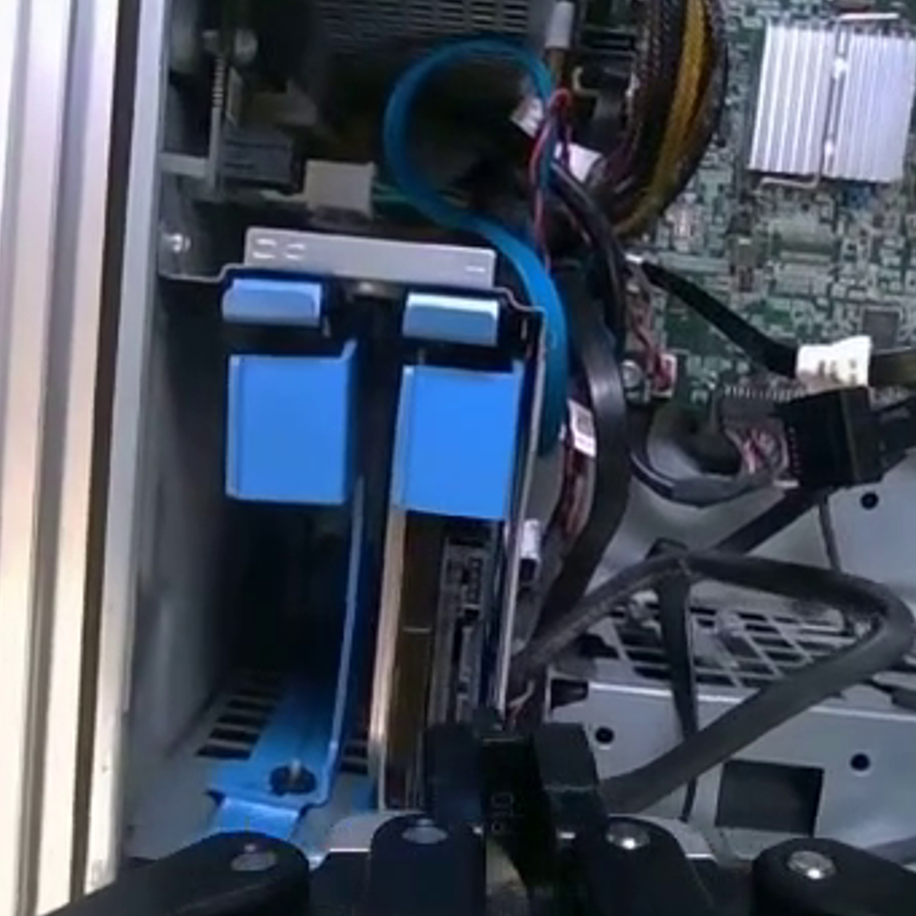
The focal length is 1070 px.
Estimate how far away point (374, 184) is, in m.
0.24
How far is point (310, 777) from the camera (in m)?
0.23
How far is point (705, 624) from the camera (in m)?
0.29
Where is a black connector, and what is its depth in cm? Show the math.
Pixel: (831, 431)
Edges: (821, 392), (843, 486)
Span in the image = √((843 - 821)² + (486 - 392)²) = 97 px
Actual span ≈ 1.4 cm
Depth = focal length · actual span / span in the image = 1070 · 1.4 / 97 = 15.4 cm
